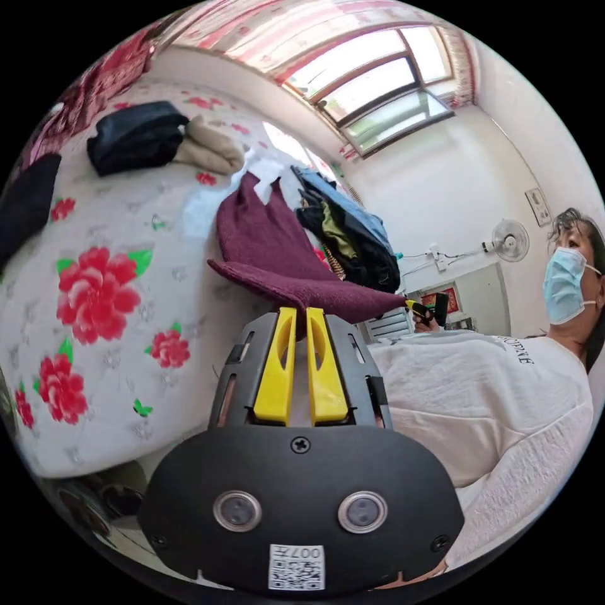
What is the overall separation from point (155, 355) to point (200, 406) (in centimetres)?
11.9

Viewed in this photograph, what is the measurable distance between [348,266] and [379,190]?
5.743 ft

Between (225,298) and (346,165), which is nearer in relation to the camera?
(225,298)

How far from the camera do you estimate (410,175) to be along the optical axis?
1511 millimetres

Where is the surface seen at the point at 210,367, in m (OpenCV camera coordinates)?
(-0.178, 0.111, 0.296)

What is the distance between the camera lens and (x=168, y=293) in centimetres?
27.6

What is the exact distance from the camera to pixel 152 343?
231 millimetres

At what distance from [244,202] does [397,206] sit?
1999 mm

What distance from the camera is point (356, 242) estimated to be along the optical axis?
81.3 cm

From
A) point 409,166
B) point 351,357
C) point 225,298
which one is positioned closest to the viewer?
point 351,357

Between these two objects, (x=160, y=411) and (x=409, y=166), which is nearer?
(x=160, y=411)

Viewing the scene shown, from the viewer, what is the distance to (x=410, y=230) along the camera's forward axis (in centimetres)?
171.9

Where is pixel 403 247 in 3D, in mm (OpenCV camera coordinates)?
(1149, -715, 1816)

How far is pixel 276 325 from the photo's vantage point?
103 millimetres

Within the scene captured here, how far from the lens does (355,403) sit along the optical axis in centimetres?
6.4

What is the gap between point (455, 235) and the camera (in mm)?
1435

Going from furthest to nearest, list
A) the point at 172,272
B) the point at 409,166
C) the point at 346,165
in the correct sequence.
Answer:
1. the point at 346,165
2. the point at 409,166
3. the point at 172,272

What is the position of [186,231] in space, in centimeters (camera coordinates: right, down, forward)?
(-27.5, -17.8, 33.5)

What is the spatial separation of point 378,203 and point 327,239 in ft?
5.353

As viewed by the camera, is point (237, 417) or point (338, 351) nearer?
point (237, 417)

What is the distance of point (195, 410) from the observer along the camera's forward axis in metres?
0.244

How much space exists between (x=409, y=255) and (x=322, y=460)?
2230 millimetres

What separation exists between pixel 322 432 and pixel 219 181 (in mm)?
674
